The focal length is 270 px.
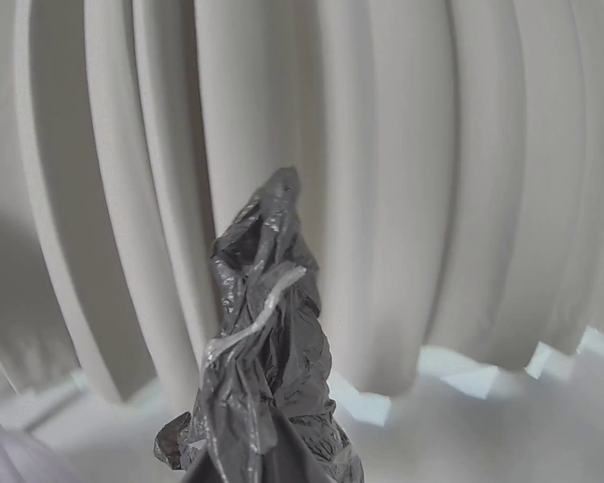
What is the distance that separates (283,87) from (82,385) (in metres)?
0.563

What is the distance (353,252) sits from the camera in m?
0.331

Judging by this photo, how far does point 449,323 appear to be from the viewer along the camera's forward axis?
416 mm

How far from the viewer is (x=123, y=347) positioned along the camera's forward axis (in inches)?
11.83

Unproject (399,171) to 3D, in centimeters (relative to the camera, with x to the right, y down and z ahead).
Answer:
(10.2, -7.2, 27.7)

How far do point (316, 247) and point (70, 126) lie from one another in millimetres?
331

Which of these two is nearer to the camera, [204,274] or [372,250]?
[204,274]

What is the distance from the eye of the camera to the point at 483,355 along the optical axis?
1.318 feet

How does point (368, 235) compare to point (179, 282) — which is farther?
point (368, 235)

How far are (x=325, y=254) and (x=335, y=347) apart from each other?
5.64 inches

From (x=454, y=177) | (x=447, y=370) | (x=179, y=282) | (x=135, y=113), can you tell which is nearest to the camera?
(x=135, y=113)

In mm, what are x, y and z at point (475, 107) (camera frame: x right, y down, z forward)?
(210, -161, 286)

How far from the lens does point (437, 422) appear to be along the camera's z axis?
1.124 feet

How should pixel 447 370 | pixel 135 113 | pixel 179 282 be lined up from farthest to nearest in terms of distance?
1. pixel 447 370
2. pixel 179 282
3. pixel 135 113

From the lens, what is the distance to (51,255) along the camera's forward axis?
23.1cm

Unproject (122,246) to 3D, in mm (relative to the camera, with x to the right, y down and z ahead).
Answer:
(-173, 2, 224)

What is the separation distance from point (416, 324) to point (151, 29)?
41.1 cm

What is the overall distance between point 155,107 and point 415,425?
501 millimetres

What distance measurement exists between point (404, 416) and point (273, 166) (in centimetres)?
39.6

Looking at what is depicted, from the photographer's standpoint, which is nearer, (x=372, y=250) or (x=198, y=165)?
(x=198, y=165)

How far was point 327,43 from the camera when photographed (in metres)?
0.272

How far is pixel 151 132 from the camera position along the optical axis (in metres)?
0.193

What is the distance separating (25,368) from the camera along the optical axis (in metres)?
0.271
